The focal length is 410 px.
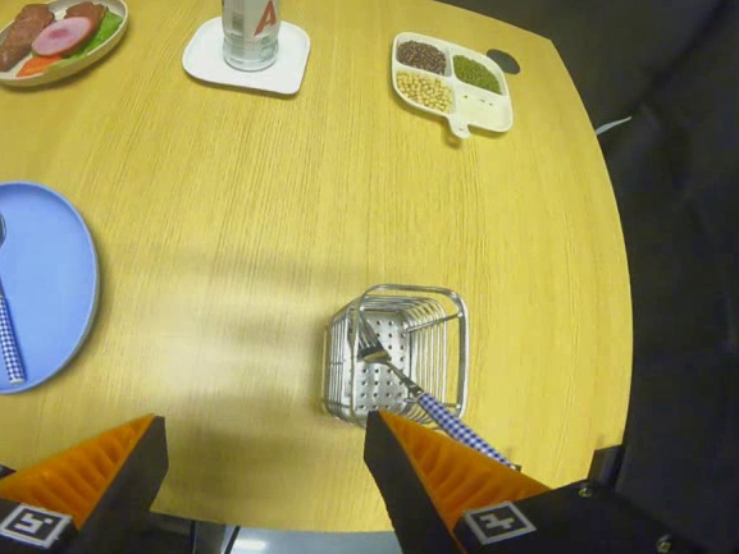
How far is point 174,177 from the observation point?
33.8 centimetres

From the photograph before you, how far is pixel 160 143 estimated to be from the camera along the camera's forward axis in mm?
344

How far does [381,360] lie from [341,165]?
0.699 ft

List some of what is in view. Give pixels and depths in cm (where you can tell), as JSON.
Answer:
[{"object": "blue plate", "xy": [44, 294], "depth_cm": 26.6}, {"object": "fork", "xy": [422, 397]}, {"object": "wire cutlery holder", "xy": [397, 352]}]

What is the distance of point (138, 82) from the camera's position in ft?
1.182

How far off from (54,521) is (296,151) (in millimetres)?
385

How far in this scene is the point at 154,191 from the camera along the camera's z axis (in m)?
0.328

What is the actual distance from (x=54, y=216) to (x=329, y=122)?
0.965 feet

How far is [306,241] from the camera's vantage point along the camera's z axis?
0.354 metres

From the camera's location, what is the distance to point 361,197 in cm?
38.3

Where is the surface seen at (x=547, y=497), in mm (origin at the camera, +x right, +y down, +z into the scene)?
(49, 63, 81)

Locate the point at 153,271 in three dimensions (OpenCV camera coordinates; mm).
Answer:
(-177, -3, 308)

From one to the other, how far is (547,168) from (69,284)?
0.537 m

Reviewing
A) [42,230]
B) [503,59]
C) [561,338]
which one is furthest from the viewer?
[503,59]

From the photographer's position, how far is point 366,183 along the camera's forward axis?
1.275 ft

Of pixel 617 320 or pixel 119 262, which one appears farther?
pixel 617 320

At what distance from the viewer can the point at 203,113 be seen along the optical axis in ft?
1.205

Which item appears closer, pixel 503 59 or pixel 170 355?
pixel 170 355
